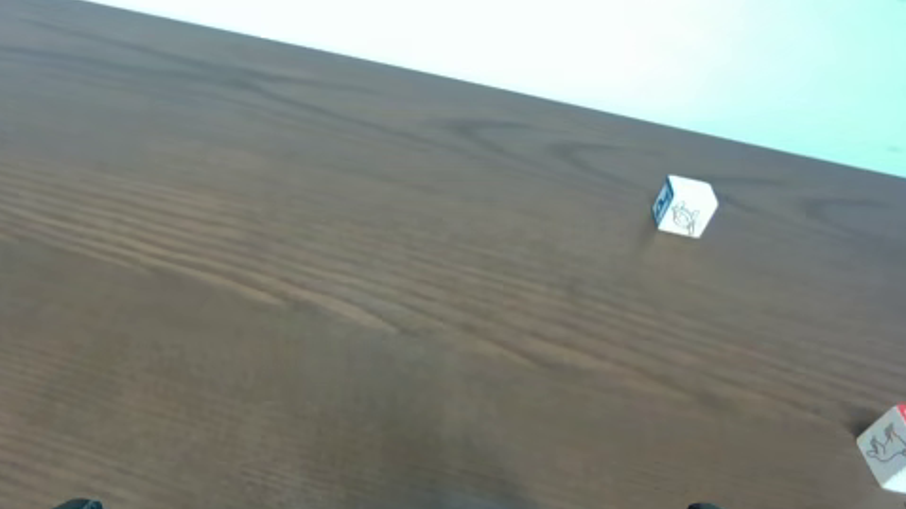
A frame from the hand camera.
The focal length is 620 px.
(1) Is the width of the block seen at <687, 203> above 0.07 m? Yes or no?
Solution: No.
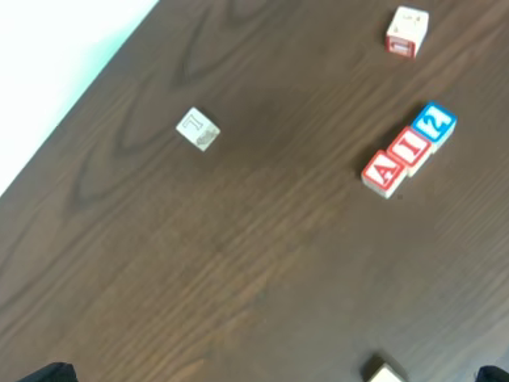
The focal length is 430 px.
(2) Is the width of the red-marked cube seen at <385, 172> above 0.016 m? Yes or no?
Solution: Yes.
